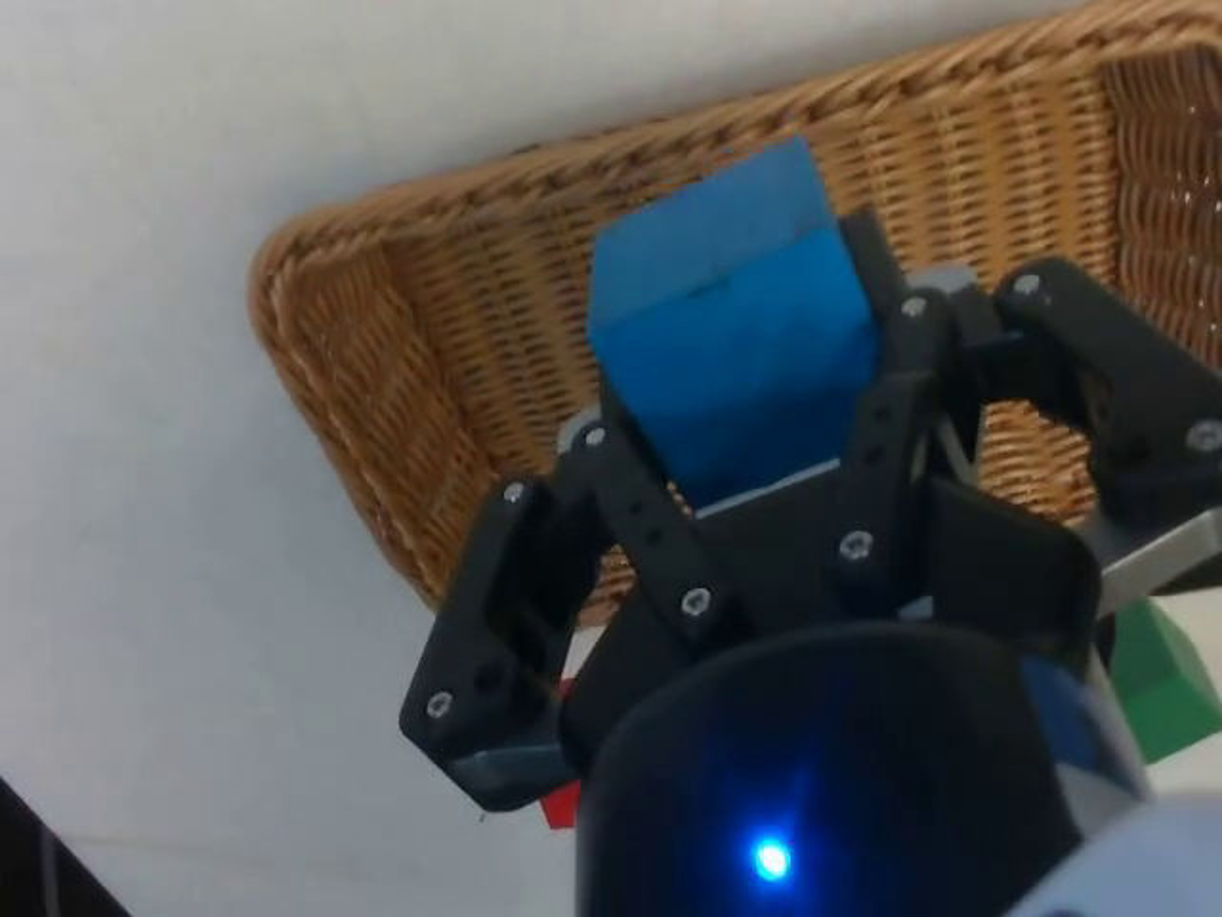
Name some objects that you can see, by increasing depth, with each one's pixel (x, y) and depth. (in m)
1. brown wicker basket: [430, 333]; 0.411 m
2. green block: [1169, 700]; 0.494 m

